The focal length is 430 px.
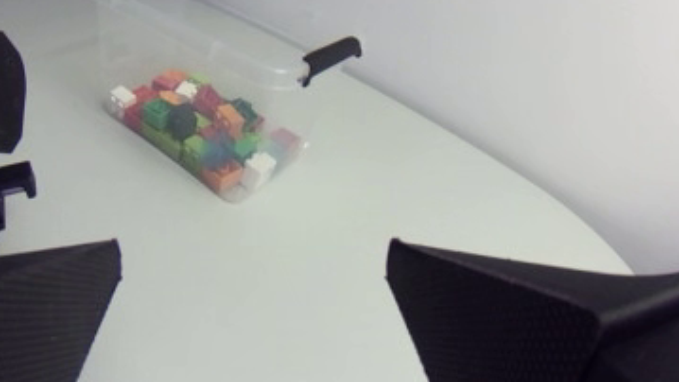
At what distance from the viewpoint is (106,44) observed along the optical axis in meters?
0.418

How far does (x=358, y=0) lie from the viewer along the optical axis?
0.730 meters

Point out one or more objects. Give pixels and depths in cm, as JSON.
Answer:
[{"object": "container", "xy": [237, 21], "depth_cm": 51.2}]

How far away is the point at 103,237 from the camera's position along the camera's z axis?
0.360m

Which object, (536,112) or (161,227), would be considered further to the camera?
(536,112)

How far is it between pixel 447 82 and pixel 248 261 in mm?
500

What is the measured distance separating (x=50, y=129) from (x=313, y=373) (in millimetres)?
407

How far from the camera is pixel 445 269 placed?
84mm

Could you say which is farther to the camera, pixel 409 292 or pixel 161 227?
pixel 161 227

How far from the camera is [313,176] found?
1.754 feet

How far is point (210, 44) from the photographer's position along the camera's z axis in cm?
33.1

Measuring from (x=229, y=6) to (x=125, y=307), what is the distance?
0.390 metres

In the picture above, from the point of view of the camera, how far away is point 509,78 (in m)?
0.674

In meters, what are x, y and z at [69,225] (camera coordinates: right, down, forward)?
(-0.255, 0.040, 0.352)

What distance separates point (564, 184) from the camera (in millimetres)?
711

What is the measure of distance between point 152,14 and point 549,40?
58.7cm

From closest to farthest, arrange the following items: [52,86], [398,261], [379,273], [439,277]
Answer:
[439,277], [398,261], [379,273], [52,86]

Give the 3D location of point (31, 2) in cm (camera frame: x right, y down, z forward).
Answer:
(-62.6, -38.2, 65.6)
